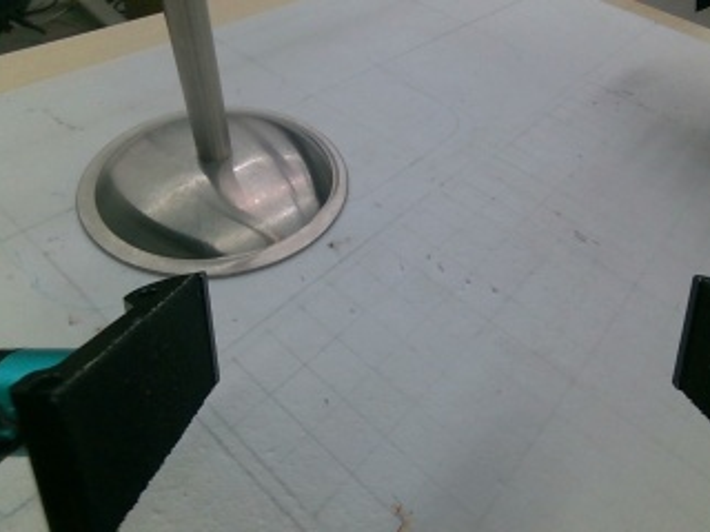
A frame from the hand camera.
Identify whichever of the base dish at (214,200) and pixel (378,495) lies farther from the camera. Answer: the base dish at (214,200)
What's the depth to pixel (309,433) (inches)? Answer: ~7.7 in
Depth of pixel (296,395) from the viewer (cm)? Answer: ~20.6 cm
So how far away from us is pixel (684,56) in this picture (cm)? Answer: ~45.2 cm
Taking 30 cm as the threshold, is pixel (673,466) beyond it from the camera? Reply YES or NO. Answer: NO
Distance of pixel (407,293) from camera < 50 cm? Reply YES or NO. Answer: YES
